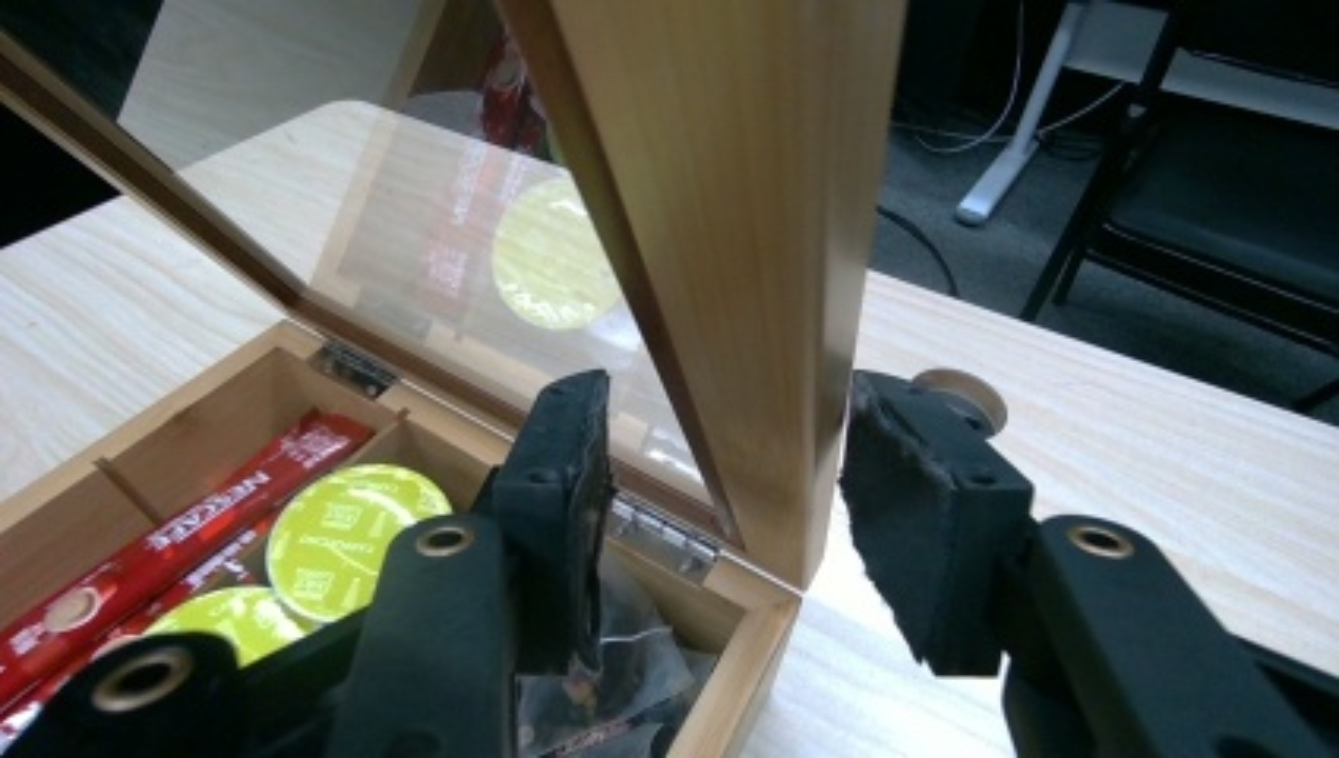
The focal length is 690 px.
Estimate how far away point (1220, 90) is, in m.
1.507
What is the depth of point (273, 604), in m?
0.196
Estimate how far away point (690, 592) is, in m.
0.203
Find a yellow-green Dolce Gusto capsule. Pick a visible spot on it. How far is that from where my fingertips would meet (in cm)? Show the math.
Where the fingertips would meet: at (722, 431), depth ≈ 11.2 cm
Yellow-green Dolce Gusto capsule: at (342, 522), depth ≈ 21.0 cm
Forward = object depth − fingertip depth = 21.0 − 11.2 = 9.8 cm
Right of the fingertips ≈ -10.9 cm
Down from the fingertips ≈ 3.5 cm
Straight-line distance = √(forward² + right² + down²) = √(9.8² + (-10.9)² + 3.5²) = 15.1 cm
